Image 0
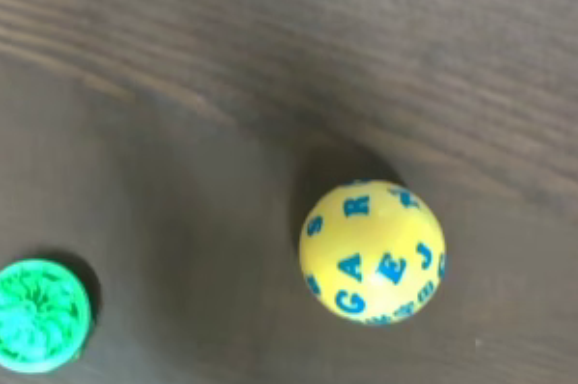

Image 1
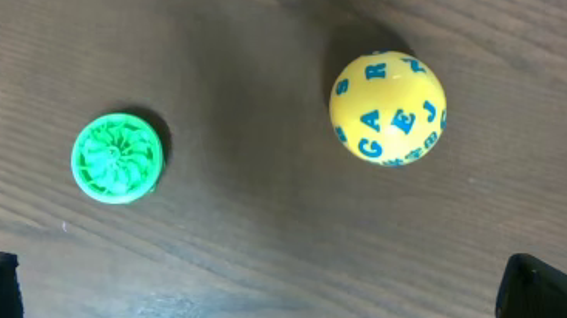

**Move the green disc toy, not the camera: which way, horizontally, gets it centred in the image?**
right

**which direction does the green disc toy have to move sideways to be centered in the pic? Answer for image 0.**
right

